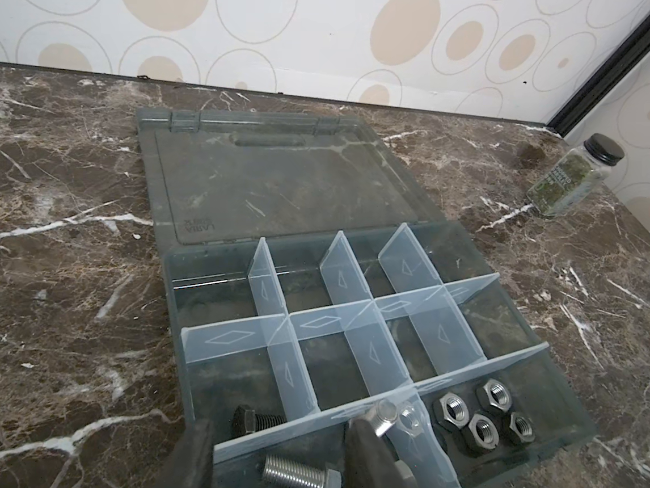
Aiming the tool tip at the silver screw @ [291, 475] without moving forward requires 1 cm to the right and 16 cm down.
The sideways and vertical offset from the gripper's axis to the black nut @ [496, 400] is 19 cm to the right and 19 cm down.
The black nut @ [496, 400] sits 33 cm from the camera.
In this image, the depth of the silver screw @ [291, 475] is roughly 24 cm.
